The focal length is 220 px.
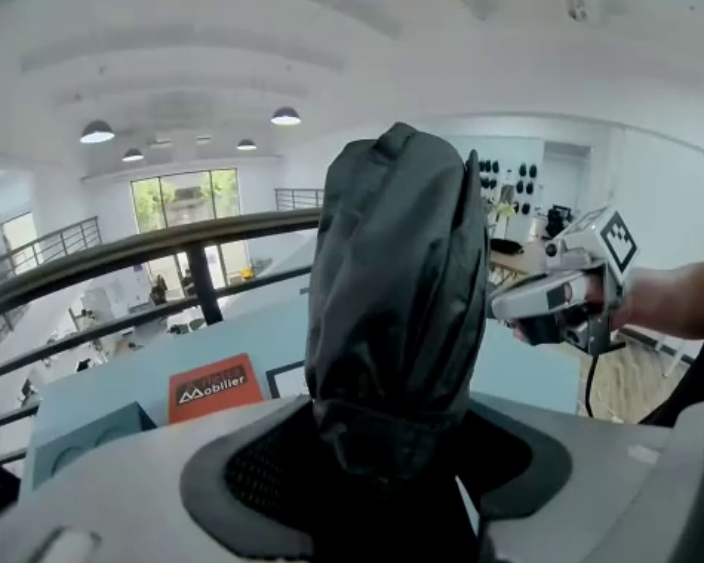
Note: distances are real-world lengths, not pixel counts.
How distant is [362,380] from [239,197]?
7.195 meters

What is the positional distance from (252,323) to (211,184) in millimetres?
6674

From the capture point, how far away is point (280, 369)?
1.462 ft

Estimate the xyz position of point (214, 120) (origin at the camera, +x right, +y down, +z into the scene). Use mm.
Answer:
(-3358, -3819, 4298)

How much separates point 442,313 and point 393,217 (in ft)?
0.144

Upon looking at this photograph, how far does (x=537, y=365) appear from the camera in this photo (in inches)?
16.73

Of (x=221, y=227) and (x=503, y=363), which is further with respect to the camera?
(x=221, y=227)

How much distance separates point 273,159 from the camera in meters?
6.091

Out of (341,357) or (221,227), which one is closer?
(341,357)

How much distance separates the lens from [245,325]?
1.966ft

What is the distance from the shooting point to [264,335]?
55.7cm

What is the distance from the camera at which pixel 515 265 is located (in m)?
1.136

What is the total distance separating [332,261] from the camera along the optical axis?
0.321 feet

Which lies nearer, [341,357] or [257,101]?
[341,357]

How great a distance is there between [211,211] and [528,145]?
773.6cm

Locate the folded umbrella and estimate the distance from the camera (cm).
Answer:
[393,270], 8.4 cm

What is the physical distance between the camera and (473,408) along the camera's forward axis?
0.085 m

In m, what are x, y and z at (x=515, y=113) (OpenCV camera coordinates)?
(1.918, -2.079, 1.920)
